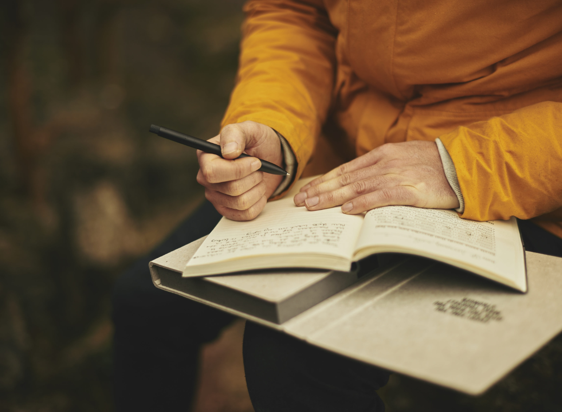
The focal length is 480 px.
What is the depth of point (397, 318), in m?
0.346
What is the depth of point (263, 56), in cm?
61.4
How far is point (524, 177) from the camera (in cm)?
43.3
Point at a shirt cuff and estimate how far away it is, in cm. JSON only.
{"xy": [450, 173], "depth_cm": 44.9}
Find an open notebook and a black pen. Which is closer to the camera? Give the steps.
Open notebook: at (360, 240), depth ≈ 38.0 cm
Black pen: at (210, 148), depth ≈ 46.1 cm
Depths: 38.0 < 46.1
Answer: open notebook
